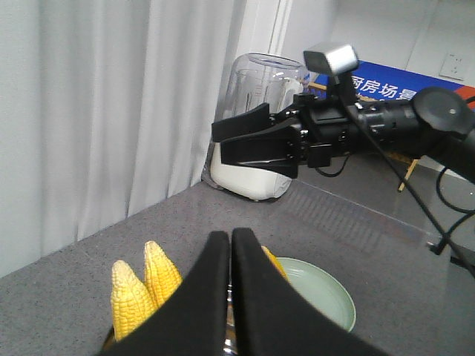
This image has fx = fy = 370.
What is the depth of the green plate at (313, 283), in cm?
64.8
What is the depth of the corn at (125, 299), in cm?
37.0
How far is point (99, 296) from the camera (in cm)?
60.9
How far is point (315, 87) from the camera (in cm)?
128.3
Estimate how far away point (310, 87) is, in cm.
129.8
